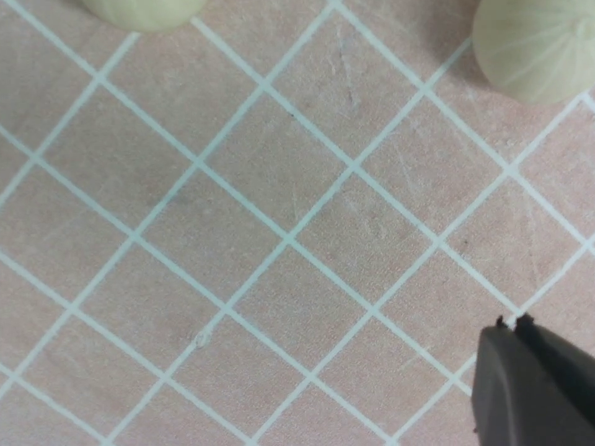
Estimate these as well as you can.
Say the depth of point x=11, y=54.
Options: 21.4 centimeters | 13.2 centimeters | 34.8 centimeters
21.4 centimeters
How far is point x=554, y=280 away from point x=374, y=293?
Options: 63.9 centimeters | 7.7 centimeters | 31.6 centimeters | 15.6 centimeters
7.7 centimeters
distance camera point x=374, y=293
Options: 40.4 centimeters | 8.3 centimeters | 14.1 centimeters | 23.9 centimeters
23.9 centimeters
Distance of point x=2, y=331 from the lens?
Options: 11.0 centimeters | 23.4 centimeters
23.4 centimeters
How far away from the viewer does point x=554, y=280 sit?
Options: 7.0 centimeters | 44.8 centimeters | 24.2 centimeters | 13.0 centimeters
24.2 centimeters
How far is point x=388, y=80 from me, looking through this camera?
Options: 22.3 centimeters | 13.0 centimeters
22.3 centimeters
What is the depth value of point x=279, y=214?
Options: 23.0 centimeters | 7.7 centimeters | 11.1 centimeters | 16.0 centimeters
23.0 centimeters
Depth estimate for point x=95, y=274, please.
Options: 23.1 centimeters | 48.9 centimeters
23.1 centimeters
